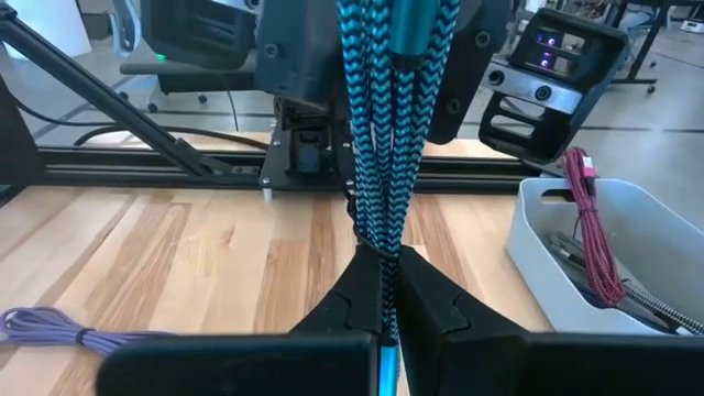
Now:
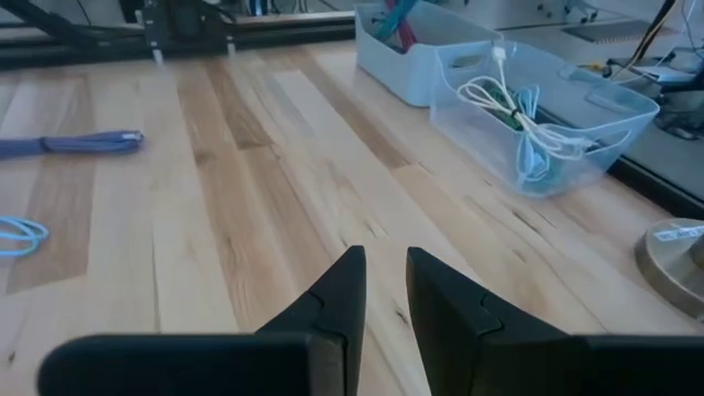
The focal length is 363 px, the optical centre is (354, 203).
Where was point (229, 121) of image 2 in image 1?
hidden
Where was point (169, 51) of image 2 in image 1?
[281, 188]
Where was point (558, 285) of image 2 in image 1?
out of view
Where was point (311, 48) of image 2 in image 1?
[447, 202]
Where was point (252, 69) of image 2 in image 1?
hidden
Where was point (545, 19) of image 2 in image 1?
out of view
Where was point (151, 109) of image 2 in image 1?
[224, 285]
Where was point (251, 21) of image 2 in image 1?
hidden
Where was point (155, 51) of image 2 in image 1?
[265, 189]
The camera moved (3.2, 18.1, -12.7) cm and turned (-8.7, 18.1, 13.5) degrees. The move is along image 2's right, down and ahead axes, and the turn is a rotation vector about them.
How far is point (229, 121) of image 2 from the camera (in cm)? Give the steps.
Match in image 1: hidden, so can't triangulate
Depth ≈ 42.2 cm
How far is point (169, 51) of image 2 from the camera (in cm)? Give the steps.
Match in image 1: (281, 188)
Lens distortion: small
Without the rotation = (281, 188) rotated by (8.7, -18.1, -13.5) degrees = (139, 162)
Shift in y = 162 - 51 = 111 px
Pixels from centre = 162 - 203 = -41 px
Depth = (focal length * move down - pixels from centre * move ahead) / shift = (363 * 18.1 - (-41) * (-12.7)) / 111 = (6570.3 - 520.7) / 111 = 6049.6 / 111 = 54.5 cm
